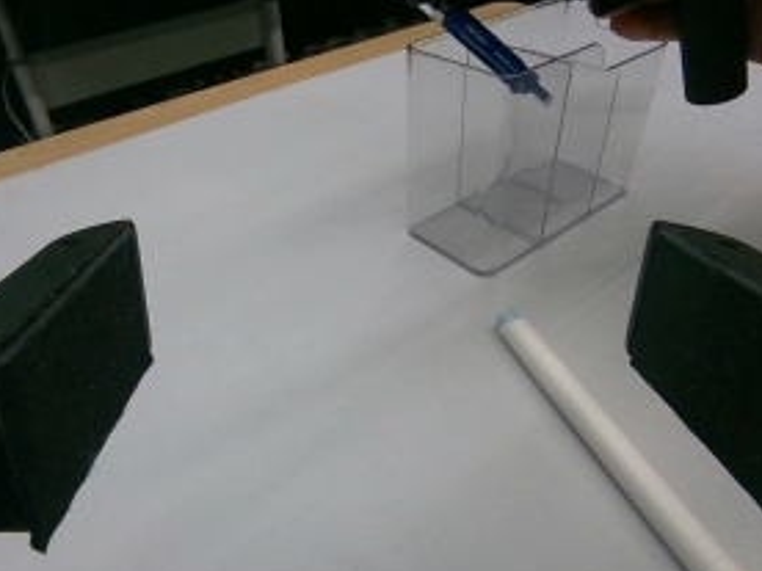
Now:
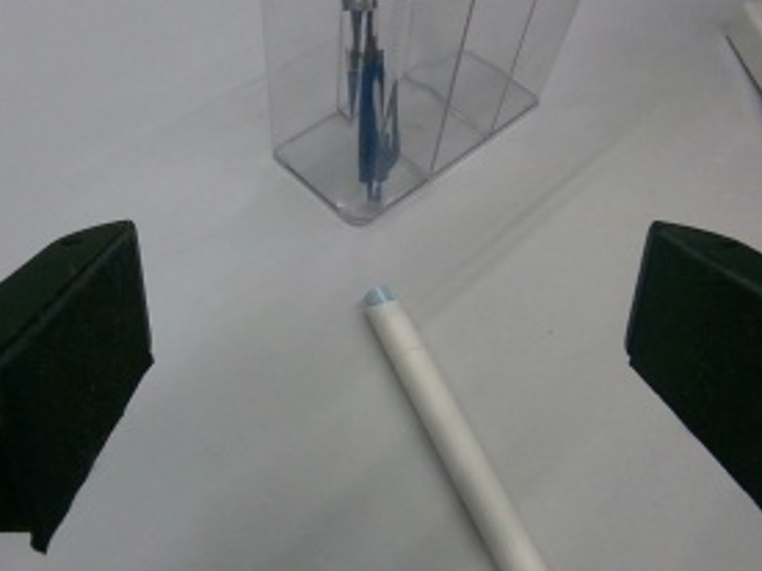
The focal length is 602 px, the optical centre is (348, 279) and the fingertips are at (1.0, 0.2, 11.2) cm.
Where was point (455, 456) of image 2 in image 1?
[592, 431]
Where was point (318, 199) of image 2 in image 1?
[449, 260]
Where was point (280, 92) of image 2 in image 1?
[415, 190]
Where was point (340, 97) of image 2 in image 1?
[460, 194]
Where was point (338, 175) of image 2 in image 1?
[464, 243]
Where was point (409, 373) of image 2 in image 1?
[542, 371]
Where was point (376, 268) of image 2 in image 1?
[502, 307]
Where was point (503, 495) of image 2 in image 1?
[641, 456]
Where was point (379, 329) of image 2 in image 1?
[511, 342]
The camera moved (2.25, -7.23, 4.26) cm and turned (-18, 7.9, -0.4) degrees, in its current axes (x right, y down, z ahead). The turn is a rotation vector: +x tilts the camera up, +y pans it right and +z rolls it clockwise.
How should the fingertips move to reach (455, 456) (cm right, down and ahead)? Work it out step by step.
Match in image 1: (592, 431)
Lens distortion: small
Corrected for the turn = (592, 431) rotated by (18, -7.9, 0.4) degrees = (494, 237)
Parallax in y = 237 − 456 = -219 px
Pixels from centre = 237 − 279 = -42 px
Depth = (focal length × move down − pixels from centre × move ahead) / parallax = (602 × (-7.23) − (-42) × 4.26) / (-219) = (-4352.46 − (-178.92)) / (-219) = -4173.54 / (-219) = 19.1 cm
Right of the camera = (x − centre x) × depth / focal length = (455 − 348) × 19.1 / 602 = 3.4 cm
Down from the camera = (y − centre y) × depth / focal length = (456 − 279) × 19.1 / 602 = 5.6 cm
Offset = (right, down, depth) − fingertips = (3.4, 5.6, 19.1) − (1.0, 0.2, 11.2) = (2.4, 5.4, 7.9) cm
Between the fingers? no
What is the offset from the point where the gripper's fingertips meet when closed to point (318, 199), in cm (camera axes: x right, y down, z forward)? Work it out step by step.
Match in image 1: (449, 260)
Lens distortion: small
Corrected for the turn = (449, 260) rotated by (18, -7.9, 0.4) degrees = (369, 64)
Parallax in y = 64 − 199 = -135 px
Pixels from centre = 64 − 279 = -215 px
Depth = (focal length × move down − pixels from centre × move ahead) / parallax = (602 × (-7.23) − (-215) × 4.26) / (-135) = (-4352.46 − (-915.9)) / (-135) = -3436.56 / (-135) = 25.5 cm
Right of the camera = (x − centre x) × depth / focal length = (318 − 348) × 25.5 / 602 = -1.3 cm
Down from the camera = (y − centre y) × depth / focal length = (199 − 279) × 25.5 / 602 = -3.4 cm
Offset = (right, down, depth) − fingertips = (-1.3, -3.4, 25.5) − (1.0, 0.2, 11.2) = (-2.3, -3.6, 14.3) cm
Between the fingers? no
